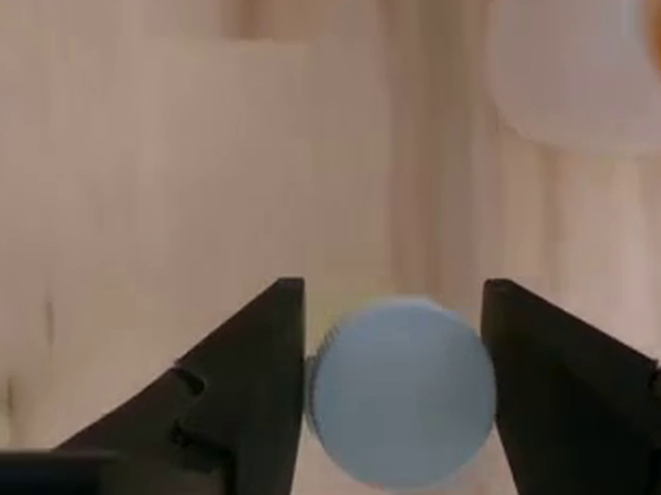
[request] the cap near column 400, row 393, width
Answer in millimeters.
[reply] 24 mm
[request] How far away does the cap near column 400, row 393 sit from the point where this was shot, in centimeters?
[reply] 8.5 cm
